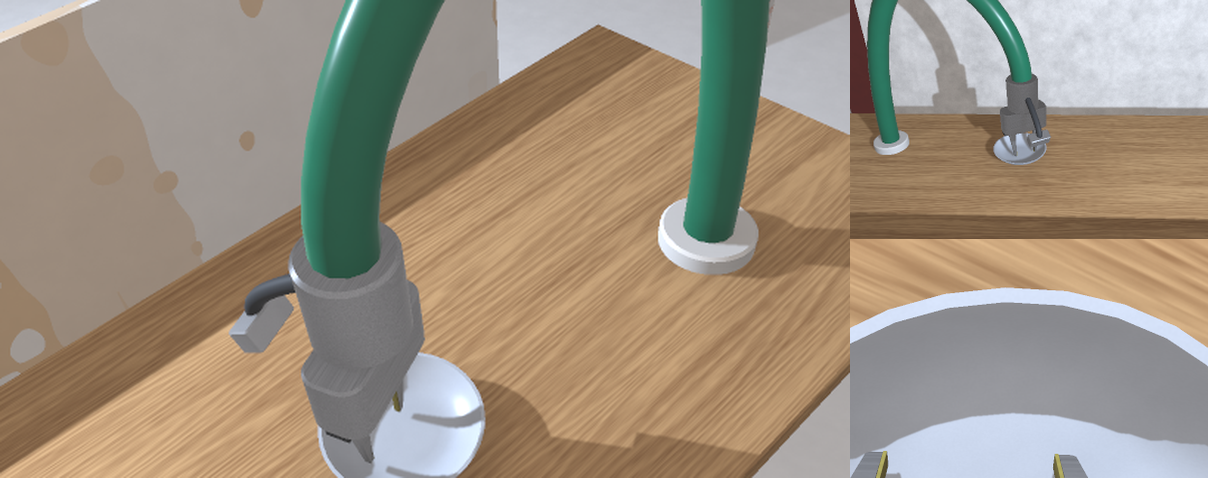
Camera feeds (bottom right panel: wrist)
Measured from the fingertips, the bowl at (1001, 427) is 0.5 in away.
